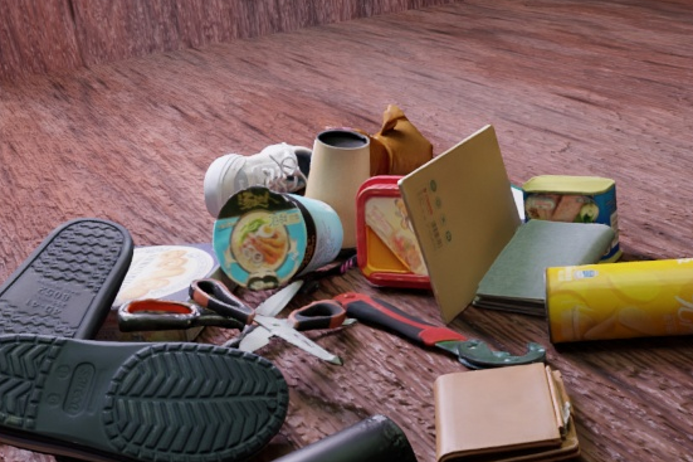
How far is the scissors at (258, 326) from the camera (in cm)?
103.7
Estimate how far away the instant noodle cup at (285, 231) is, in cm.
123.9
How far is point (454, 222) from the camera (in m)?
1.17
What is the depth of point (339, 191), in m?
1.28
